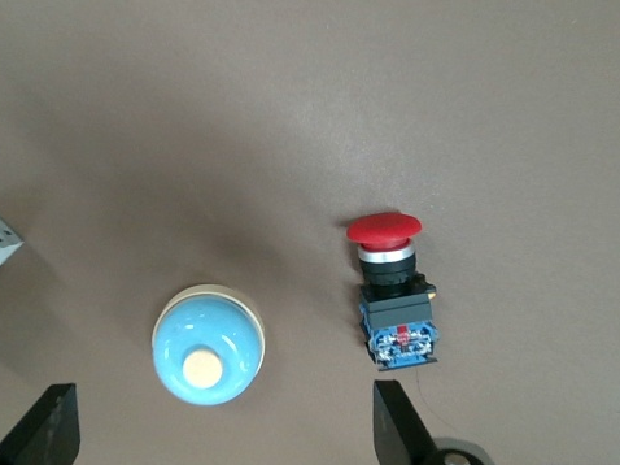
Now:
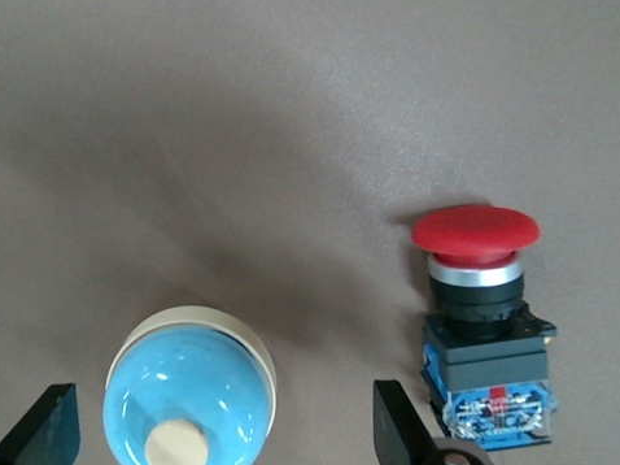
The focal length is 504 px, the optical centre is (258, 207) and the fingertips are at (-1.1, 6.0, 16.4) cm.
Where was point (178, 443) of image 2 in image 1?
[203, 365]
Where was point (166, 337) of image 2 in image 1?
[192, 303]
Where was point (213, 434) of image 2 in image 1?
[225, 360]
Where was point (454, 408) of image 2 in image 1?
[375, 340]
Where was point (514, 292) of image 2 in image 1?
[408, 265]
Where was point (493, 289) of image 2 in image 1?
[394, 263]
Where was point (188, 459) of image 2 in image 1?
[210, 374]
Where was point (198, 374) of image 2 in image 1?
[214, 325]
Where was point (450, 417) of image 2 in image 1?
[373, 346]
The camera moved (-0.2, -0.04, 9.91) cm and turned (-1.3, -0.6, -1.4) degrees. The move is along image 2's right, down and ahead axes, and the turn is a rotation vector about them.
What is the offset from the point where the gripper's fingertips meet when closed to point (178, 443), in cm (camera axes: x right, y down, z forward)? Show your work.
Same point in image 1: (203, 365)
Lens distortion: small
Corrected for the turn = (203, 365) rotated by (1.3, 0.6, 1.4) degrees = (205, 351)
Shift in y = 351 - 443 = -92 px
Pixels from centre = 351 - 207 = 144 px
Depth = (focal length * move down - pixels from centre * move ahead) / shift = (504 * (-0.04) - 144 * 9.91) / (-92) = (-20.16 - 1427.04) / (-92) = -1447.2 / (-92) = 15.7 cm
Right of the camera = (x - centre x) * depth / focal length = (178 - 258) * 15.7 / 504 = -2.5 cm
Down from the camera = (y - centre y) * depth / focal length = (443 - 207) * 15.7 / 504 = 7.4 cm
From the fingertips = (right, down, depth) - fingertips = (-2.5, 7.4, 15.7) - (-1.1, 6.0, 16.4) = (-1.4, 1.4, -0.7) cm
Between the fingers? maybe
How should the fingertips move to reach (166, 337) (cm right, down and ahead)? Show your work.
Same point in image 1: (192, 303)
Lens distortion: small
Corrected for the turn = (192, 303) rotated by (1.3, 0.6, 1.4) degrees = (195, 290)
Shift in y = 290 - 337 = -47 px
Pixels from centre = 290 - 207 = 83 px
Depth = (focal length * move down - pixels from centre * move ahead) / shift = (504 * (-0.04) - 83 * 9.91) / (-47) = (-20.16 - 822.53) / (-47) = -842.69 / (-47) = 17.9 cm
Right of the camera = (x - centre x) * depth / focal length = (166 - 258) * 17.9 / 504 = -3.3 cm
Down from the camera = (y - centre y) * depth / focal length = (337 - 207) * 17.9 / 504 = 4.6 cm
From the fingertips = (right, down, depth) - fingertips = (-3.3, 4.6, 17.9) - (-1.1, 6.0, 16.4) = (-2.2, -1.4, 1.5) cm
Between the fingers? no
